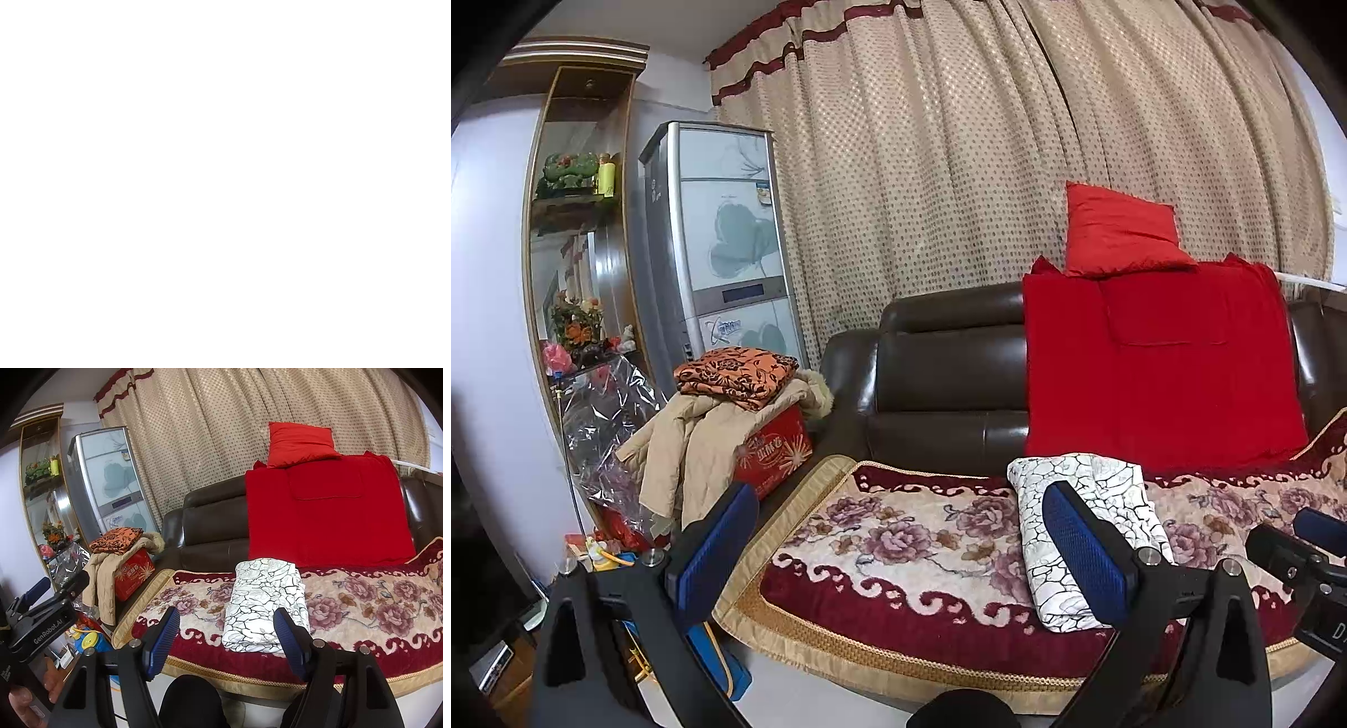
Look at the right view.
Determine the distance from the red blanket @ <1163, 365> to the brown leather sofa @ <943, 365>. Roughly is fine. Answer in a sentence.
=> The estimated distance from the brown leather sofa @ <943, 365> to the red blanket @ <1163, 365> is 641 mm.
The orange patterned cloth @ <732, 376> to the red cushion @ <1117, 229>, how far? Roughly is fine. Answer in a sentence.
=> As the crow flies, the orange patterned cloth @ <732, 376> to the red cushion @ <1117, 229> is 1130 mm.
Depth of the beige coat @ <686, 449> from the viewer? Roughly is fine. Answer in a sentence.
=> Measured from the camera, the beige coat @ <686, 449> is 595 mm away.
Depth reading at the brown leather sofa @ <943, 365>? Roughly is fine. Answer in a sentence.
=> From where the picture was taken, the brown leather sofa @ <943, 365> is about 1033 mm away.
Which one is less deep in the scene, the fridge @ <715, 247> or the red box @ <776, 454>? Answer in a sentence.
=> For the fridge @ <715, 247> versus the red box @ <776, 454>, closer to the camera is the red box.
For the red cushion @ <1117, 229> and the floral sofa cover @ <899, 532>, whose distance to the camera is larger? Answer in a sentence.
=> When the red cushion @ <1117, 229> and the floral sofa cover @ <899, 532> are compared by camera distance, the farther is the red cushion.
